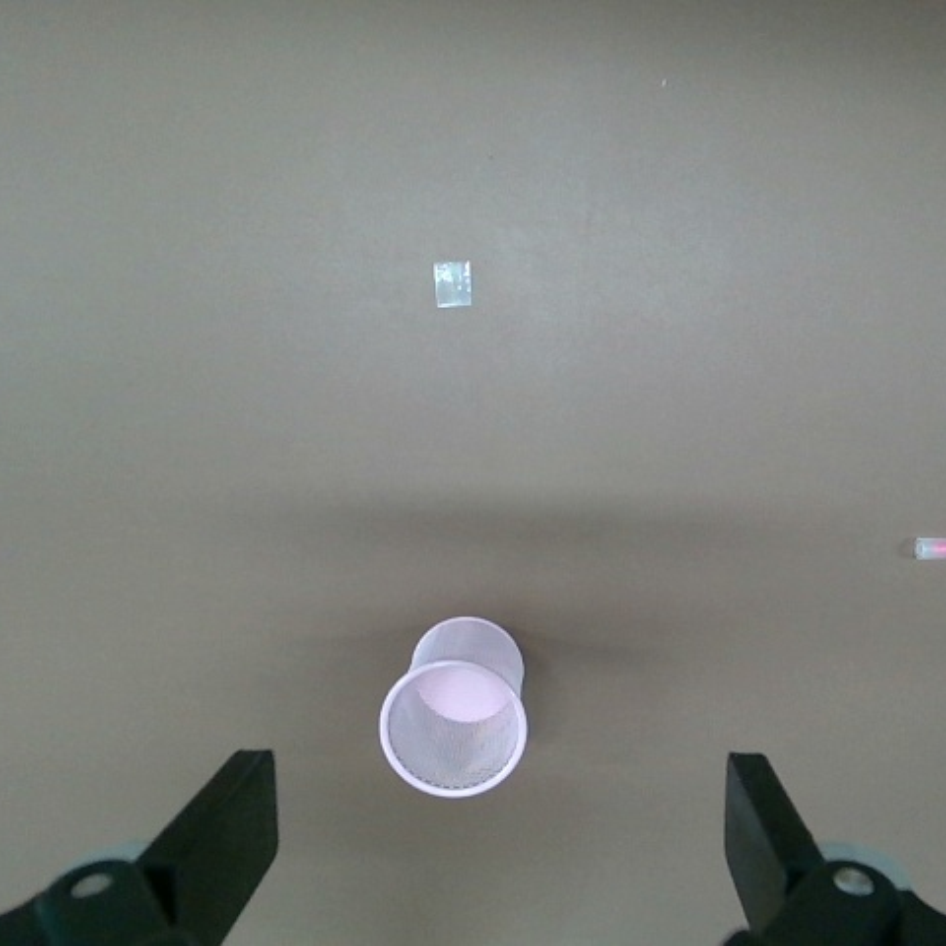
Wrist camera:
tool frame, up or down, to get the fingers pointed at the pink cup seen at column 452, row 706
The gripper should go down.

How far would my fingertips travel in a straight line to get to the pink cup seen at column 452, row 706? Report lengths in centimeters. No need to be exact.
It's 41 cm.

